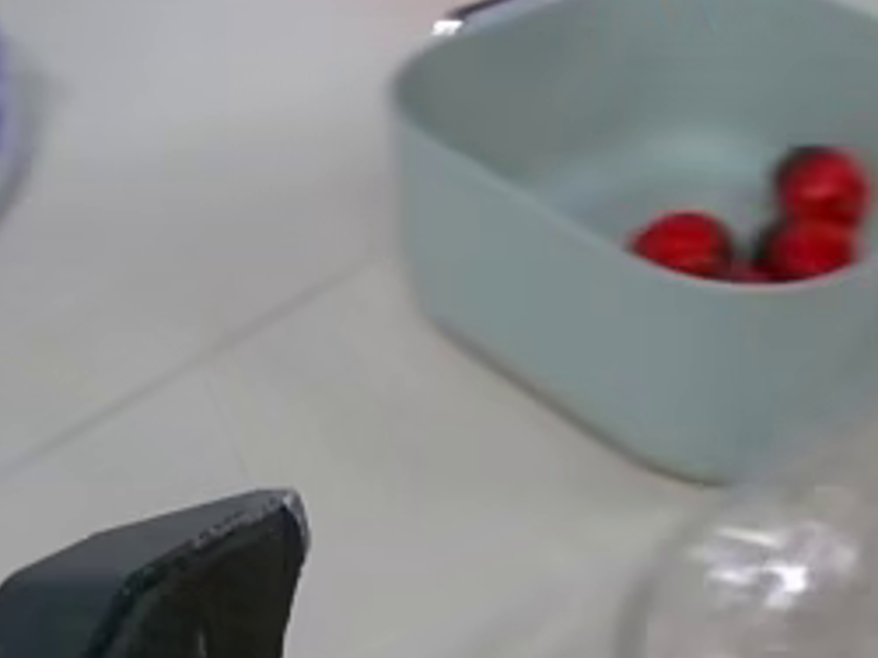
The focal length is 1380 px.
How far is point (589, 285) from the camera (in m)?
0.32
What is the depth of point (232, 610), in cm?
8.6
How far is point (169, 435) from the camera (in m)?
0.34
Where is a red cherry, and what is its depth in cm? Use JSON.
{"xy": [823, 183], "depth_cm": 40.2}
